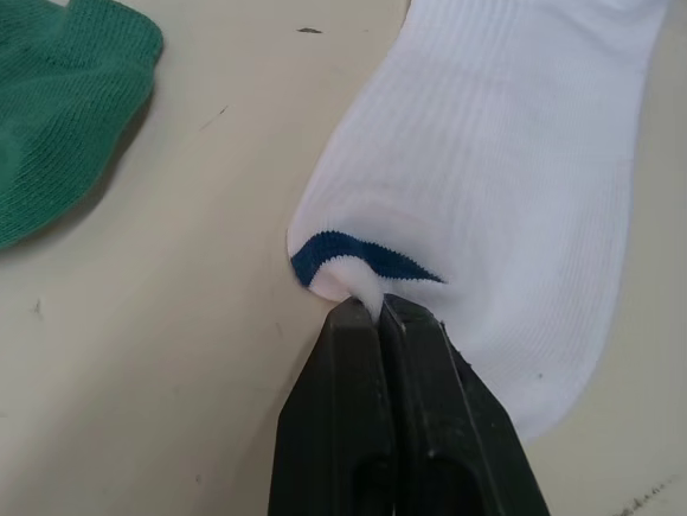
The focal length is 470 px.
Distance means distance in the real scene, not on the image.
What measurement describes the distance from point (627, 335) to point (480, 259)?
38 millimetres

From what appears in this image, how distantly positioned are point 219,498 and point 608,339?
0.291ft

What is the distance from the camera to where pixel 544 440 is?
93 mm

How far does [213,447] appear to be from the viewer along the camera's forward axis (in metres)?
0.09

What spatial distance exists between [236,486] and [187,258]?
4.9 cm

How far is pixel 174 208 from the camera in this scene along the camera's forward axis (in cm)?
11.0

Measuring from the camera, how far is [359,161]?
0.373ft

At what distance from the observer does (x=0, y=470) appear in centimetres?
8.1

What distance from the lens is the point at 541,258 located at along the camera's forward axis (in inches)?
4.45

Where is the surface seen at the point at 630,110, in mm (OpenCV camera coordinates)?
(87, -45, 145)

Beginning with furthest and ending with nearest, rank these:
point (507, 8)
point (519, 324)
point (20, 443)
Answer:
point (507, 8)
point (519, 324)
point (20, 443)

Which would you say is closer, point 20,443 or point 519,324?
point 20,443

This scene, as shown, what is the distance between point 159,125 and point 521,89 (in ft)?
0.34

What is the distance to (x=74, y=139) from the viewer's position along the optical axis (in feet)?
0.34

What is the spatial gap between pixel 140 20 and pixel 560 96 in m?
0.12

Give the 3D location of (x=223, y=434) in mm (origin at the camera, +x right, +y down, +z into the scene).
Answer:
(-23, 34, 88)

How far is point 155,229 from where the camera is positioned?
0.11m

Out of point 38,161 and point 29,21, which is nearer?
point 38,161

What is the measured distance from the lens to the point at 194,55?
0.14 m

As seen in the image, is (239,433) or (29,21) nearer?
(239,433)

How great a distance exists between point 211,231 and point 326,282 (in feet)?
0.10

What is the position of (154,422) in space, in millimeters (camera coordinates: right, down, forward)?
(-36, 32, 88)

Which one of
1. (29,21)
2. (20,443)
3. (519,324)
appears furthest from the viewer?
(29,21)
